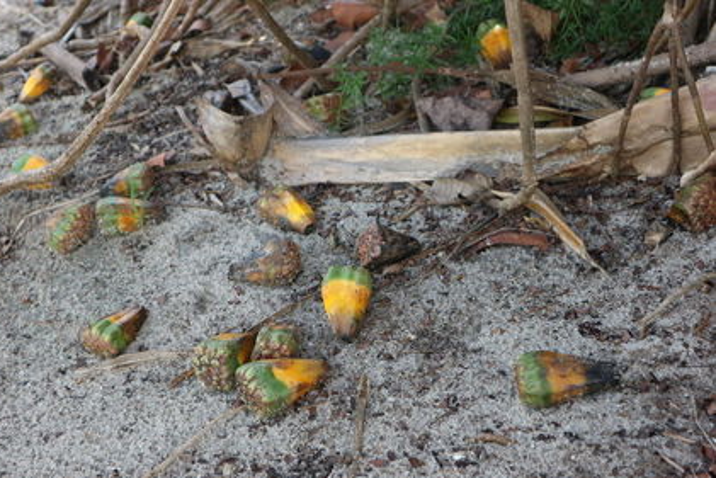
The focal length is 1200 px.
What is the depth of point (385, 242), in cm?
102.9
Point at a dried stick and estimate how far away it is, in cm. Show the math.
Location: (633, 99)
Endpoints: (608, 176), (660, 22)
Span in the image = √((660 - 608)² + (176 - 22)²) = 163 px
Physical span ≈ 14.1 cm
Depth = focal length · physical span / span in the image = 1200 · 14.1 / 163 = 103.8 cm
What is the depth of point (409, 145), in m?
1.106
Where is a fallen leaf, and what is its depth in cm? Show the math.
Location: (460, 113)
Endpoints: (419, 108), (495, 113)
Span in the image = √((495 - 419)² + (113 - 108)²) = 76 px
Physical span ≈ 7.2 cm
Depth = focal length · physical span / span in the image = 1200 · 7.2 / 76 = 113.7 cm
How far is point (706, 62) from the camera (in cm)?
107.4
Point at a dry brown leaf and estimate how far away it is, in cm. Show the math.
Location: (556, 223)
Endpoints: (492, 191), (606, 271)
Span in the image = √((606 - 492)² + (271 - 191)²) = 139 px
Physical span ≈ 11.8 cm
Depth = focal length · physical span / span in the image = 1200 · 11.8 / 139 = 101.9 cm
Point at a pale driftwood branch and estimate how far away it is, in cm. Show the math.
Location: (402, 155)
Endpoints: (262, 169), (575, 135)
Span in the image = √((575 - 262)² + (169 - 135)²) = 315 px
Physical span ≈ 29.2 cm
Depth = focal length · physical span / span in the image = 1200 · 29.2 / 315 = 111.2 cm
